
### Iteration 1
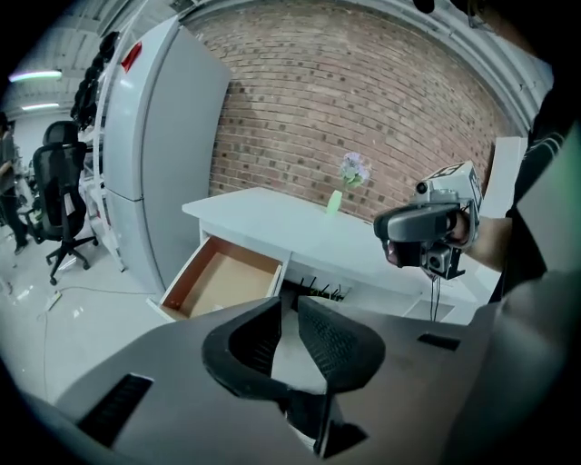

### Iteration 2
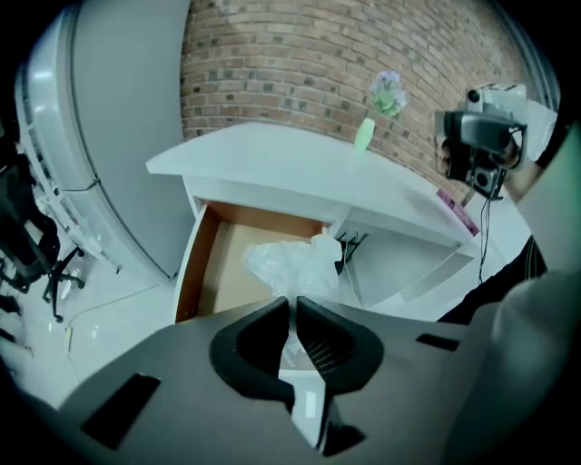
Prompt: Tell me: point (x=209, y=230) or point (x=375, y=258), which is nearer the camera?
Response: point (x=209, y=230)

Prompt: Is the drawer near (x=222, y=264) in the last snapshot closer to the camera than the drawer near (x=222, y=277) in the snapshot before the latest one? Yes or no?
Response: yes

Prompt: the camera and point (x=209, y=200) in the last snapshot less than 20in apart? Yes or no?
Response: yes

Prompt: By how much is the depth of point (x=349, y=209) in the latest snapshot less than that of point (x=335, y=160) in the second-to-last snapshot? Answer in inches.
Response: 21.2

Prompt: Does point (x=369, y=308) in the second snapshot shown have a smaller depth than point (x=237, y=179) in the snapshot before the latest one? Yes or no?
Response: yes

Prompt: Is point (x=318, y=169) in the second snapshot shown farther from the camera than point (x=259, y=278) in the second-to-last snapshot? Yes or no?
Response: no

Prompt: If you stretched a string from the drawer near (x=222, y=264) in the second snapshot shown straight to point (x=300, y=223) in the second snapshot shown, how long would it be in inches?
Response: 10.4

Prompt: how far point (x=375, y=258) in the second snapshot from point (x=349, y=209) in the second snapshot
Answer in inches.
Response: 28.9

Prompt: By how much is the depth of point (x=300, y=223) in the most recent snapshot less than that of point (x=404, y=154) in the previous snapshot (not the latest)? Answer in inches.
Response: 13.6

